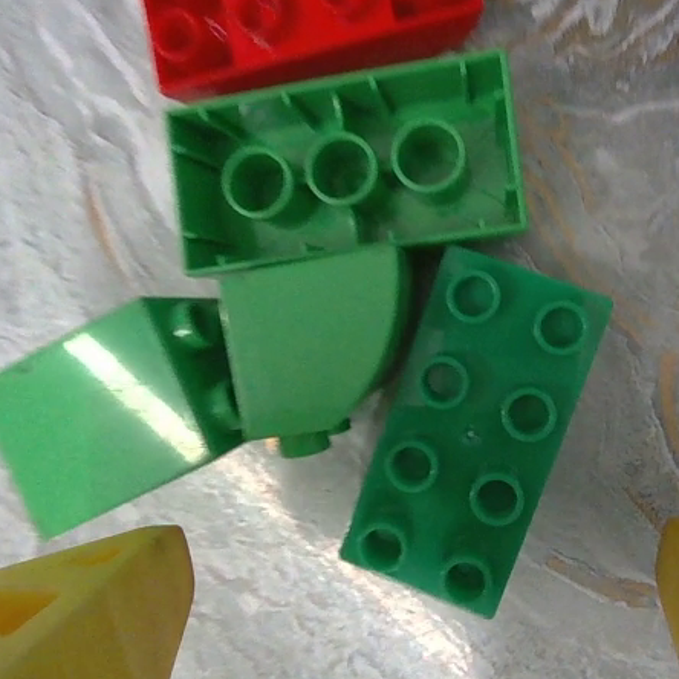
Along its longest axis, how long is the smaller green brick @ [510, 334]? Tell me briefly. Somewhere around 62 mm.
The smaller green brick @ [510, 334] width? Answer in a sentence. I'd say 31 mm.
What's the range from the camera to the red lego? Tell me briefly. 110 mm or so.
